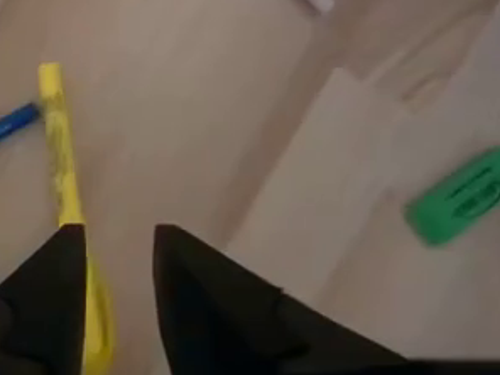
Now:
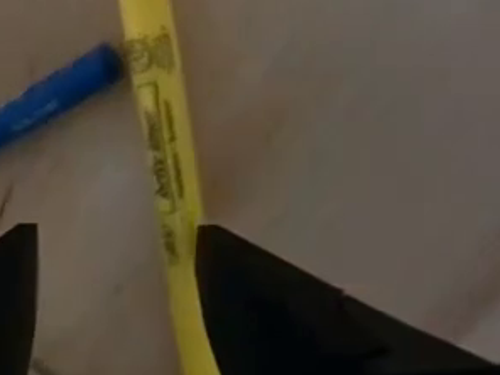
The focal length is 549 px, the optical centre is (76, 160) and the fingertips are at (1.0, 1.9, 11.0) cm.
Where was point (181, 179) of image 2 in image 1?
[66, 167]
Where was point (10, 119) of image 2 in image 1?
out of view
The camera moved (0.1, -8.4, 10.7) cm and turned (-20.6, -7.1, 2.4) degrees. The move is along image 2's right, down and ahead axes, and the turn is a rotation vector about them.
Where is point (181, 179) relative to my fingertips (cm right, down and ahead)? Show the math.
Match in image 1: (66, 167)
Lens distortion: small
Without the rotation = (66, 167) rotated by (20.6, 7.1, -2.4) degrees = (132, -40)
Parallax in y = -40 - 179 = -219 px
Pixels from centre = -40 - 160 = -200 px
Depth = (focal length · move down - pixels from centre · move ahead) / parallax = (549 · (-8.4) - (-200) · 10.7) / (-219) = (-4611.6 - (-2140)) / (-219) = -2471.6 / (-219) = 11.3 cm
Right of the camera = (x - centre x) · depth / focal length = (181 - 76) · 11.3 / 549 = 2.2 cm
Down from the camera = (y - centre y) · depth / focal length = (179 - 160) · 11.3 / 549 = 0.4 cm
From the fingertips = (right, down, depth) - fingertips = (2.2, 0.4, 11.3) - (1.0, 1.9, 11.0) = (1.2, -1.5, 0.3) cm
If I closed now, would that point be between the fingertips? maybe
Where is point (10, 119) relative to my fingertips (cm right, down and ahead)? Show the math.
Match in image 1: out of view, so can't triangulate
Depth ≈ 11.2 cm
Right of the camera = (x - centre x) · depth / focal length = (10 - 76) · 11.2 / 549 = -1.3 cm
Down from the camera = (y - centre y) · depth / focal length = (119 - 160) · 11.2 / 549 = -0.8 cm
From the fingertips = (right, down, depth) - fingertips = (-1.3, -0.8, 11.2) - (1.0, 1.9, 11.0) = (-2.3, -2.7, 0.2) cm
If I closed now, would that point be between the fingertips? no
